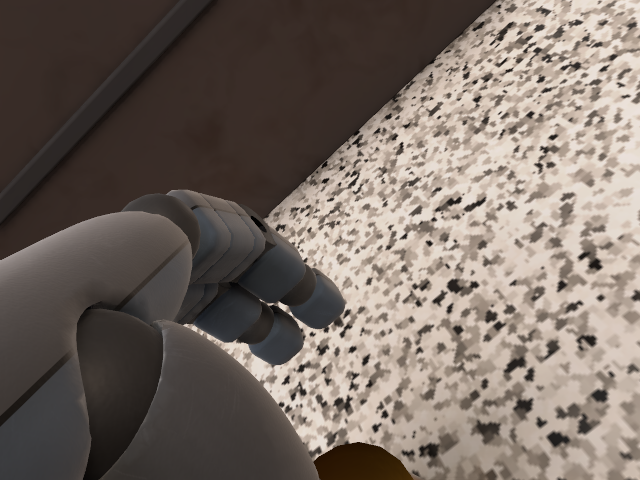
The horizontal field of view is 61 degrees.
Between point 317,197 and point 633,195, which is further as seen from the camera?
point 317,197

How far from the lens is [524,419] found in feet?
0.685

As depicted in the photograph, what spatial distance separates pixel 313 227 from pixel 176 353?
0.936ft

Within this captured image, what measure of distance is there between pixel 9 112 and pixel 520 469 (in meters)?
0.311

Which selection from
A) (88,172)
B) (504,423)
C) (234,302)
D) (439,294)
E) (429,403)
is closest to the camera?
(234,302)

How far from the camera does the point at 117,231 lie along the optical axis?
0.300 ft

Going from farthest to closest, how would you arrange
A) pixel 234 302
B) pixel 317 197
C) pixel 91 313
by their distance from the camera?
pixel 317 197
pixel 234 302
pixel 91 313

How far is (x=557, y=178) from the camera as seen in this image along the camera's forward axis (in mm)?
258

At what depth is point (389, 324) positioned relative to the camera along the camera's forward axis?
10.80 inches

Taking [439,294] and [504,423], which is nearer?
[504,423]

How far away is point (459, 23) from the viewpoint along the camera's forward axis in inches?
14.23

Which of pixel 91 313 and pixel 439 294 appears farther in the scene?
pixel 439 294

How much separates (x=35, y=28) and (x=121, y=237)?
0.254 meters

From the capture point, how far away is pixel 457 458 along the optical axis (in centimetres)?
21.7

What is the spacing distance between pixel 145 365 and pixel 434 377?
0.634 feet

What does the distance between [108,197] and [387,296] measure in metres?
0.193

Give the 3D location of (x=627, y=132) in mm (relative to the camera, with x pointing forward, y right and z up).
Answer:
(247, 140, 49)

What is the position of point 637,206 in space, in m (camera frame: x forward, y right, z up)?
(0.226, 0.132, 0.014)

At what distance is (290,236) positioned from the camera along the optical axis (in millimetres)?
367

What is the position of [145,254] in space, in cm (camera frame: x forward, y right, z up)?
(9.0, -2.9, -0.2)

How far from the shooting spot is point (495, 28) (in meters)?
0.347

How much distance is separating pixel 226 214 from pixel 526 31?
26.9 cm

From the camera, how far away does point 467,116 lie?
1.050ft
